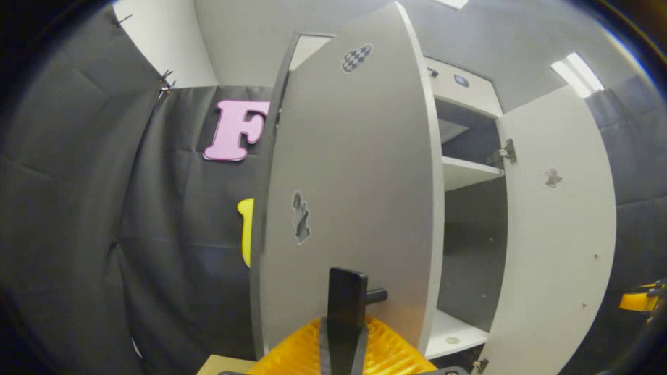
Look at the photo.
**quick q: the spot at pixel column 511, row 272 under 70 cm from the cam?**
Yep

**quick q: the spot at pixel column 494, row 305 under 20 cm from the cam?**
Nope

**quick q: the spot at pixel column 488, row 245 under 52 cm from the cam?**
Yep

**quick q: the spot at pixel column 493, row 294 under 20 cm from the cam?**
Nope

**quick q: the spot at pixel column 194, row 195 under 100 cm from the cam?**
Yep

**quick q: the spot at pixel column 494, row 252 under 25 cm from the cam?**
Nope

